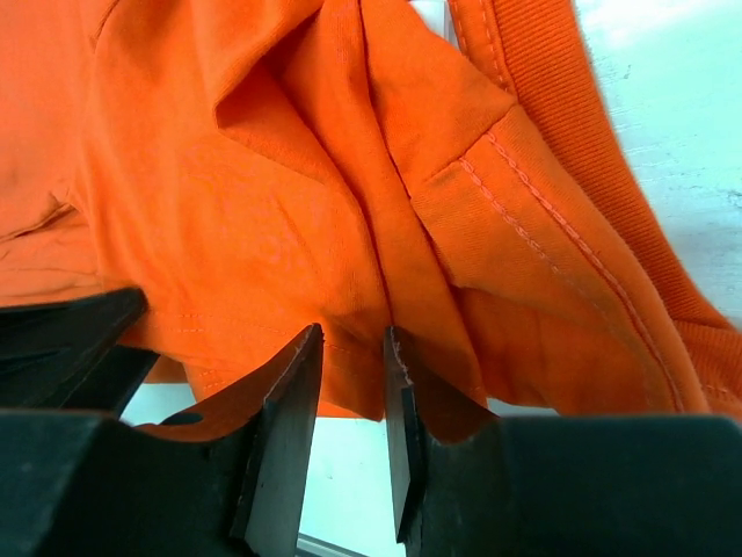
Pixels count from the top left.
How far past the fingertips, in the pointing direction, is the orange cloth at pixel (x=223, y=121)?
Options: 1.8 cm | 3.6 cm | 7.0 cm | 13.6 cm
1.8 cm
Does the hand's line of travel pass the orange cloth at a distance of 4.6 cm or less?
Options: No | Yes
No
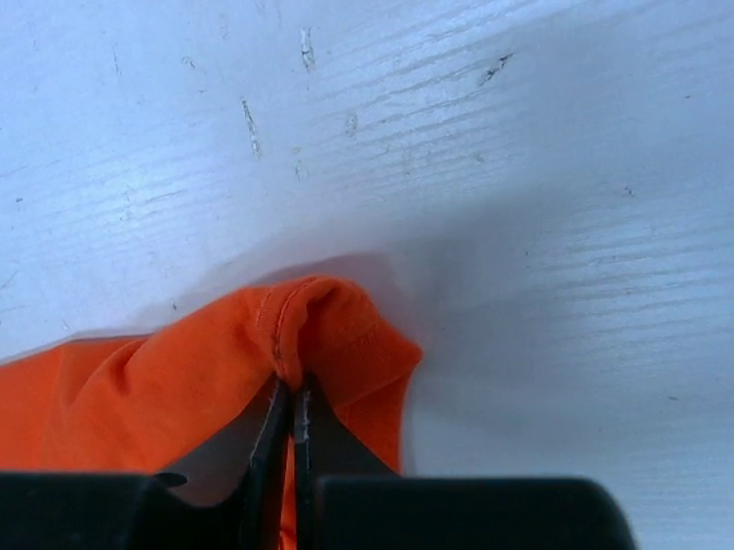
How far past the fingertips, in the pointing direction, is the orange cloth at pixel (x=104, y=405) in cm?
1.4 cm
